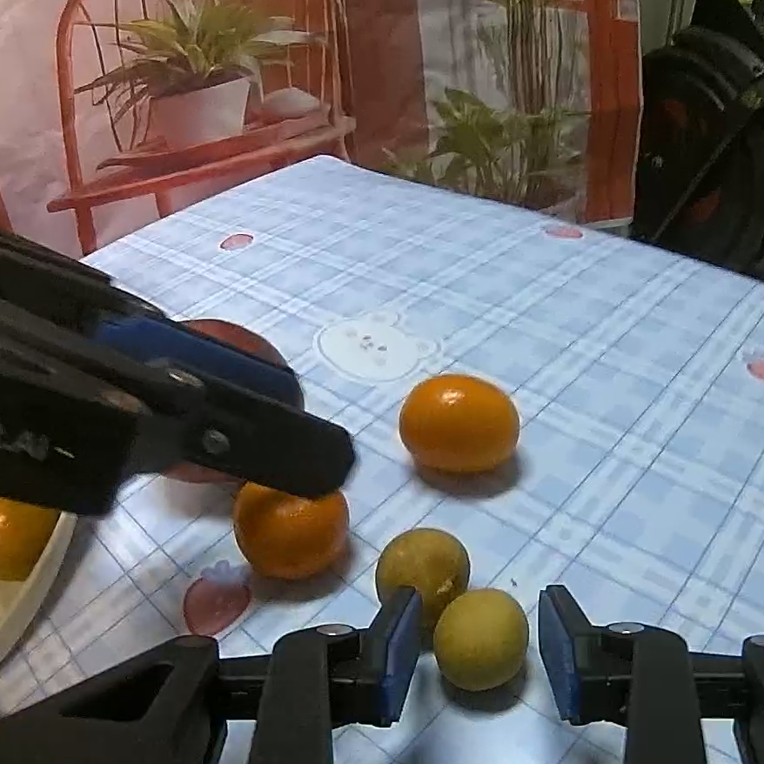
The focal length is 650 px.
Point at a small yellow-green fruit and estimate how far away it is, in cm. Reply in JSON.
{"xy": [481, 641], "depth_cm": 15.6}
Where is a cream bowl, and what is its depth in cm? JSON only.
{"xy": [3, 624], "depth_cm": 15.5}
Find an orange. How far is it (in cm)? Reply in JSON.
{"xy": [3, 537], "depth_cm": 16.7}
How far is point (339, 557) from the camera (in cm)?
20.5
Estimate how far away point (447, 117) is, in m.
0.909
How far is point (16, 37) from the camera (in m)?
0.558
